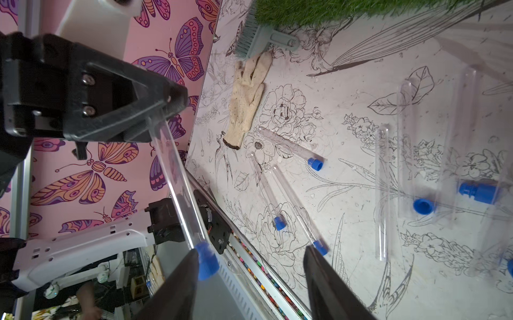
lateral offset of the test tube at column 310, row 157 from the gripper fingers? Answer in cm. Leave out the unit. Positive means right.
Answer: +9.5
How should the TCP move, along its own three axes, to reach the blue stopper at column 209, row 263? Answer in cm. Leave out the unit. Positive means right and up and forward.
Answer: -3.0, -2.8, +1.6
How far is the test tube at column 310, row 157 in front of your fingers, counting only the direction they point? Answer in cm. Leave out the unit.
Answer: 20.6
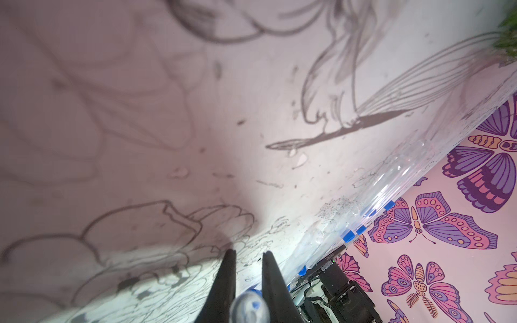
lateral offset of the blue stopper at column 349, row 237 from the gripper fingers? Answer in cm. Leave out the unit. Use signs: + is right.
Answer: +12.8
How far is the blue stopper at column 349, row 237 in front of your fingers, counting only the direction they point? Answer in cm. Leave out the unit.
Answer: 10.3
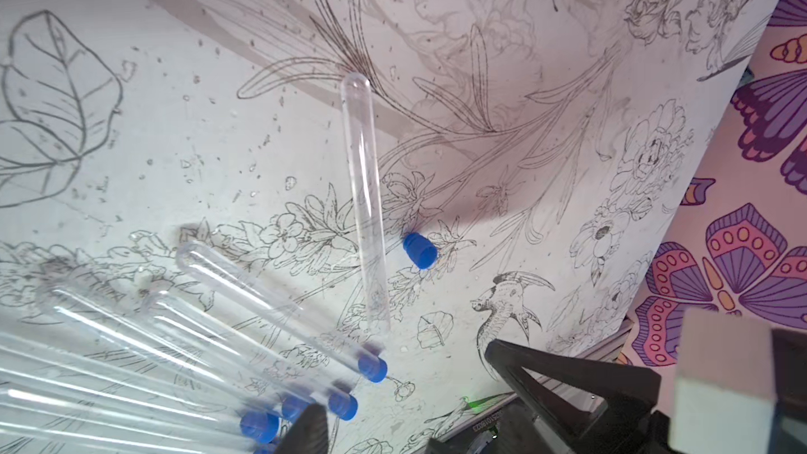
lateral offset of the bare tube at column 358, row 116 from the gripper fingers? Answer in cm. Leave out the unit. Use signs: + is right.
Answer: -2.8
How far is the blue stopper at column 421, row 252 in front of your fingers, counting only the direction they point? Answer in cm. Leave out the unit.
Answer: 12.6
